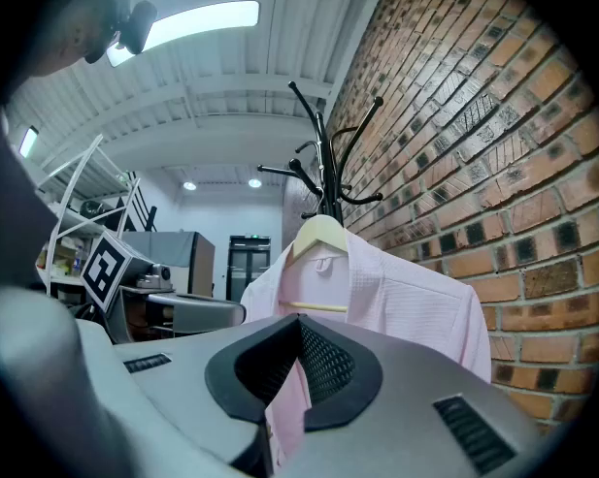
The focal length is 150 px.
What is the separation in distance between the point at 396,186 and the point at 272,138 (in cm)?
149.2

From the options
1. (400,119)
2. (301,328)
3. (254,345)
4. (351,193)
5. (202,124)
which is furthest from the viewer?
(202,124)

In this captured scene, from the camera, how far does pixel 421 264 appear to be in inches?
13.66

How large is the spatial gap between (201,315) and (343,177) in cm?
96.0

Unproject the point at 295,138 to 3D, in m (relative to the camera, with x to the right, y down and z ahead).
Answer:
(-0.042, -1.112, 1.422)

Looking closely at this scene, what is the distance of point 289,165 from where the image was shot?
0.799 ft

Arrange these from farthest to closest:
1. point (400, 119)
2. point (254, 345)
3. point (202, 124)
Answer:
1. point (202, 124)
2. point (400, 119)
3. point (254, 345)

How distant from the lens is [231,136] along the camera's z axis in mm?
1334

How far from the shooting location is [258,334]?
79mm

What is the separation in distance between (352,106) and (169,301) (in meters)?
1.13

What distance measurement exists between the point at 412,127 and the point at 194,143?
204.2cm

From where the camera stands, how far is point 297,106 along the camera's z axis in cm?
132.6

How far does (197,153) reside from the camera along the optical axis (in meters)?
1.46

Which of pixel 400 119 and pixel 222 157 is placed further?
pixel 222 157

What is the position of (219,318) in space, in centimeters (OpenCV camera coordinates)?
(-7.7, 7.7, 12.2)

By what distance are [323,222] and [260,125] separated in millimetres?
1752

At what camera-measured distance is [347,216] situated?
0.82 m

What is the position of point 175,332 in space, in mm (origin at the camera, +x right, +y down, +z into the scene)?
(-115, 87, 98)

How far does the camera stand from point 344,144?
83.8 centimetres

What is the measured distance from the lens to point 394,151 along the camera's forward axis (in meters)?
0.44

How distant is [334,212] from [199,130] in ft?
6.38

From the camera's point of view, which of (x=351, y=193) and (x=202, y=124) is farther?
(x=202, y=124)
